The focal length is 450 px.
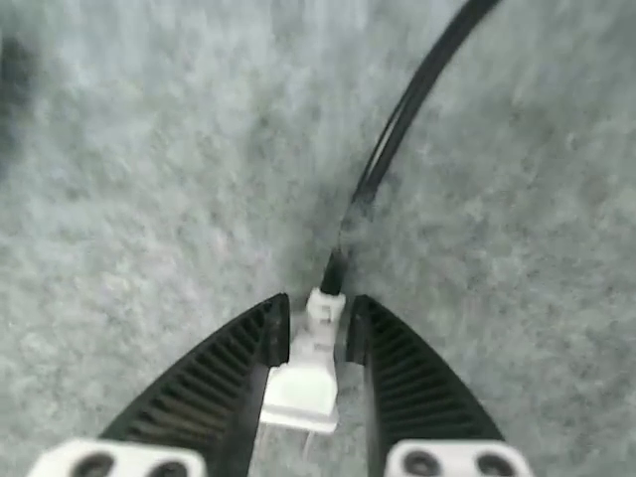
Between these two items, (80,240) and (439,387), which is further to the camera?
(80,240)

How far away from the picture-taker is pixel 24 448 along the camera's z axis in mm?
143

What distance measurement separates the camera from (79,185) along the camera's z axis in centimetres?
11.4

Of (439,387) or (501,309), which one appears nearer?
(439,387)

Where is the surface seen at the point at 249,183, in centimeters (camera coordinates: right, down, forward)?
(-2.0, -1.4, 11.4)

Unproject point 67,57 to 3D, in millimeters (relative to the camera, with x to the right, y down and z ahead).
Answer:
(-60, -42, 104)

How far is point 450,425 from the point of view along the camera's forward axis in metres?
0.084

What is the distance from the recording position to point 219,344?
0.340ft

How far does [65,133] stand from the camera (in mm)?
110

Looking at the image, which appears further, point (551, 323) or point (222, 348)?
point (551, 323)

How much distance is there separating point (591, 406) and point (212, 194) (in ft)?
0.428

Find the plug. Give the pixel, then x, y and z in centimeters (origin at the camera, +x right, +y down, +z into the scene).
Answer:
[303, 373], at (-0.7, 3.5, 11.7)

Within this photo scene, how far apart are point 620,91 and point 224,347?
11.2 centimetres

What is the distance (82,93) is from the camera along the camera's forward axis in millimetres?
106

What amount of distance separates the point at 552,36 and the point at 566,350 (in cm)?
8.6

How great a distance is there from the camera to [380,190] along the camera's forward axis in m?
0.115

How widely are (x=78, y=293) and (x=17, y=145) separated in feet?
0.135

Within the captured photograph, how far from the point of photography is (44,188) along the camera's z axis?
11.4 centimetres
